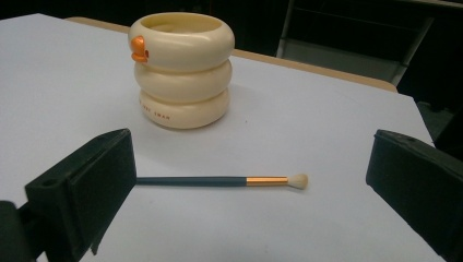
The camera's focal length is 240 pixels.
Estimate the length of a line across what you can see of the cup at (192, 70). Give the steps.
Actual span ≈ 9.5 cm
Edges: (134, 70), (232, 70)
Apparent span = 232 - 134 = 98 px
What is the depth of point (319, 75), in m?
0.404
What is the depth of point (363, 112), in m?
0.314
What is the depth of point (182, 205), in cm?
18.3
